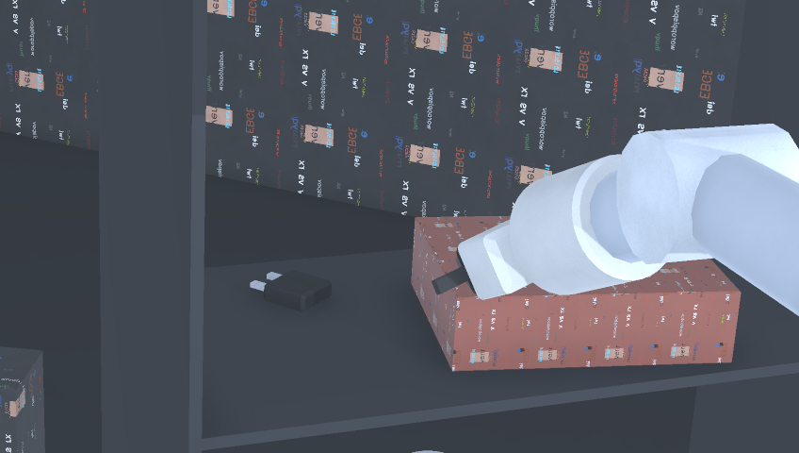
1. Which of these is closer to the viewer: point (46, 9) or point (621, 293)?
point (621, 293)
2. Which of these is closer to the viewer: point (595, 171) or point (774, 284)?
point (774, 284)
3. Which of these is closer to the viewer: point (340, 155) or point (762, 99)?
point (762, 99)
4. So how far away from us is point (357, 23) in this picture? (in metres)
roughly 4.09 m
